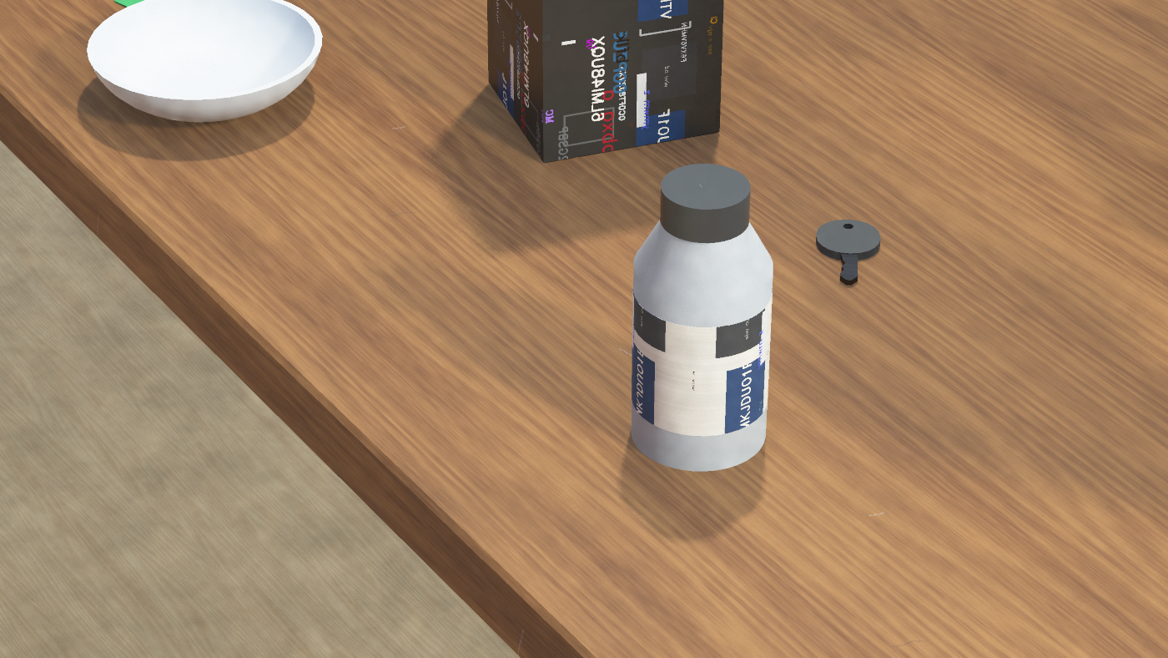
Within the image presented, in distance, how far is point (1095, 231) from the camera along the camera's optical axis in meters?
1.164

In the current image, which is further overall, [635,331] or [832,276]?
[832,276]

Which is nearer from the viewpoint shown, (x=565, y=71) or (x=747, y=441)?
(x=747, y=441)

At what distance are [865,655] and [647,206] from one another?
0.928 feet

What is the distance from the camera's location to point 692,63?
1.204 m

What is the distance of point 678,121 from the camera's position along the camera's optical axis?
1217 mm

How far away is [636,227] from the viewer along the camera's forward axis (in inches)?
45.88

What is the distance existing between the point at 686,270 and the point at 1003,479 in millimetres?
136

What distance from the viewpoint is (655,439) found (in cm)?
103.1

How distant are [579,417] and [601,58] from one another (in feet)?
0.627

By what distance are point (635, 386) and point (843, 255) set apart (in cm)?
14.7

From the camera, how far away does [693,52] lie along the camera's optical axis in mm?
1202

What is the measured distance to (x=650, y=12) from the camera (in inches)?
46.66

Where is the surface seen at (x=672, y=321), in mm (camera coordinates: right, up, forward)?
(29, 3, 1000)

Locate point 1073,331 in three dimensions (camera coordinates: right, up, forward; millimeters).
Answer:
(181, -1, 1105)

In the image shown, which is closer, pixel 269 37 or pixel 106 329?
pixel 269 37

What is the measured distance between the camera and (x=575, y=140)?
3.953 feet
